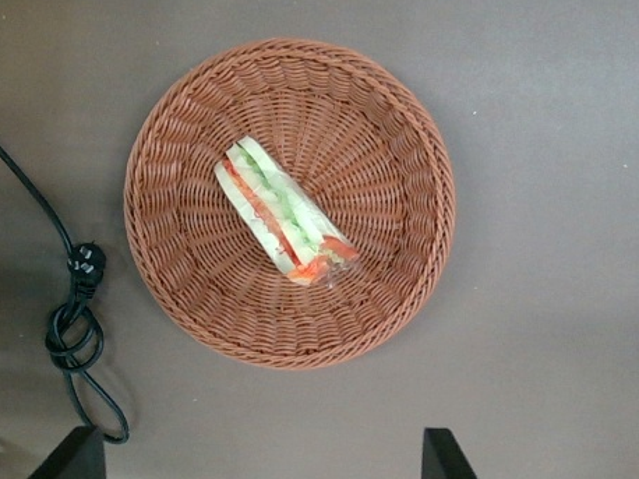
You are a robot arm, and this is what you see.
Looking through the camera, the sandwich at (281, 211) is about 43.6 cm away.
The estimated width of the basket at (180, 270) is 29.3 cm.
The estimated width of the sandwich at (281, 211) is 5.3 cm.
